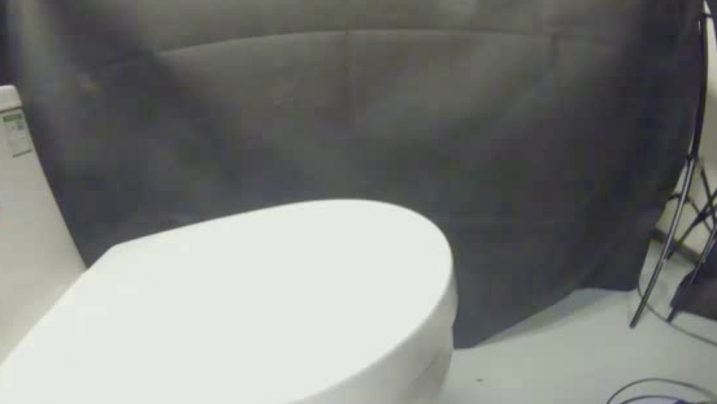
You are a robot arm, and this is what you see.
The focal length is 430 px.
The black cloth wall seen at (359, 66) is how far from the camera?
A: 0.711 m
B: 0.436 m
A: 0.711 m
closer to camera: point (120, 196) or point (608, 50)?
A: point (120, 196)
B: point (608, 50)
B: point (608, 50)
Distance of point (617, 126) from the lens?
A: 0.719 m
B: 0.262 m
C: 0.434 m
A: 0.719 m
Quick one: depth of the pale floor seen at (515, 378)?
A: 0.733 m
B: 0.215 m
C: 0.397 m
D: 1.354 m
A: 0.733 m
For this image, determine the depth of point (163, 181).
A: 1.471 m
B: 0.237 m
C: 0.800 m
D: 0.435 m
C: 0.800 m
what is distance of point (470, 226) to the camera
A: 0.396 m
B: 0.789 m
B: 0.789 m
